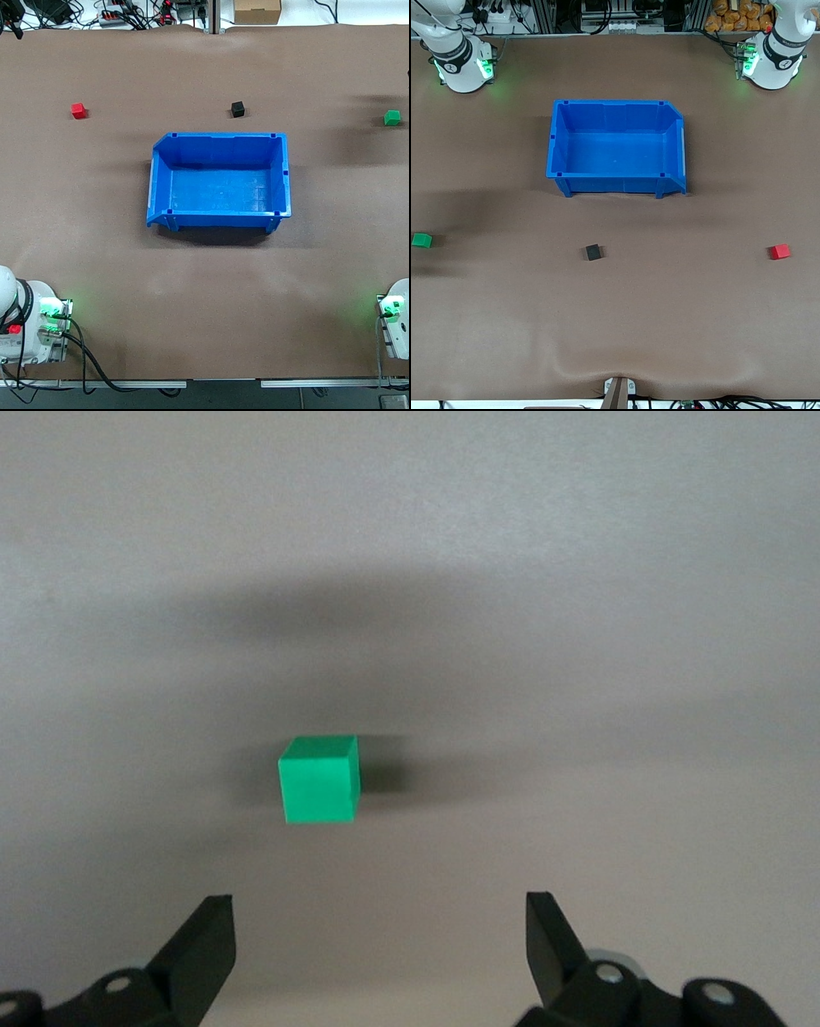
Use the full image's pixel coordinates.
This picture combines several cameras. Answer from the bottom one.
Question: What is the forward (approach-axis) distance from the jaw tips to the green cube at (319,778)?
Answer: 84 mm.

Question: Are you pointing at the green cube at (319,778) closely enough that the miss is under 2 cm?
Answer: No.

